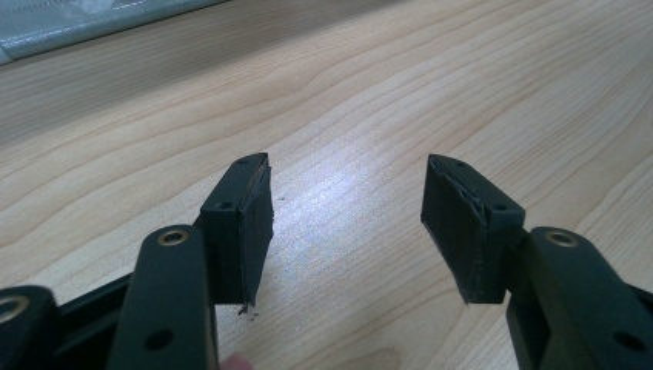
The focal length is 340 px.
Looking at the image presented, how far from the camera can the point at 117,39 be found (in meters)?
0.169

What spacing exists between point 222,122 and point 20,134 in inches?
3.20

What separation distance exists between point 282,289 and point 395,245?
50 mm

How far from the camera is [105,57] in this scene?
0.533 feet

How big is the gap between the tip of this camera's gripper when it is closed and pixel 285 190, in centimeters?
4.5

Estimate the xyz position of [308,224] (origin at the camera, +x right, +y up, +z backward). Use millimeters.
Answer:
(-8, -16, -141)

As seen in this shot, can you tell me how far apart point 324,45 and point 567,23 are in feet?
0.615

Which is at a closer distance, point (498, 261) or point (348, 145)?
point (498, 261)

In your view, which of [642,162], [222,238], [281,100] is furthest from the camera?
[642,162]

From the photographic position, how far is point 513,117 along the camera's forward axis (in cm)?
18.9

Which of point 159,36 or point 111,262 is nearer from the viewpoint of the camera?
point 111,262

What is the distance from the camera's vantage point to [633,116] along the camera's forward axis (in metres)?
0.206

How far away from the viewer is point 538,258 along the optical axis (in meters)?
0.067

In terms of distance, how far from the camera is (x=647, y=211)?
0.569 feet

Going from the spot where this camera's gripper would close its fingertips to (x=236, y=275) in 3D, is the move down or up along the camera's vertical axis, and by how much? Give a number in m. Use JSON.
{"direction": "down", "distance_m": 0.026}

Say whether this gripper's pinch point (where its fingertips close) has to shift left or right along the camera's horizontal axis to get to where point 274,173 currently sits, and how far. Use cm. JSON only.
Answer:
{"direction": "left", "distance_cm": 2.8}

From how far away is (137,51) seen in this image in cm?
16.7

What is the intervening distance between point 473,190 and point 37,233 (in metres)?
0.150

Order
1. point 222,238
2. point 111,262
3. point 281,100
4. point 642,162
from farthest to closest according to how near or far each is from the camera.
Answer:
point 642,162, point 281,100, point 111,262, point 222,238

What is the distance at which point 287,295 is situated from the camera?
0.127 m

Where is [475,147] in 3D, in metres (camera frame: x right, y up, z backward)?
(0.078, 0.020, -0.175)

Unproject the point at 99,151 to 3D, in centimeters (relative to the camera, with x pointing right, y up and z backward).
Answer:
(-9.6, 1.4, -14.1)

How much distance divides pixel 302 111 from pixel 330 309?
3.69 inches

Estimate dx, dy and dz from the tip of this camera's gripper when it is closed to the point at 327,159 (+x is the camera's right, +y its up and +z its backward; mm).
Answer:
(-4, 7, -49)

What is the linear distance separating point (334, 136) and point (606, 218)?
0.143 metres

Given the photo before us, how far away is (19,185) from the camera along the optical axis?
129 millimetres

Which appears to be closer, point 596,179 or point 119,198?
point 119,198
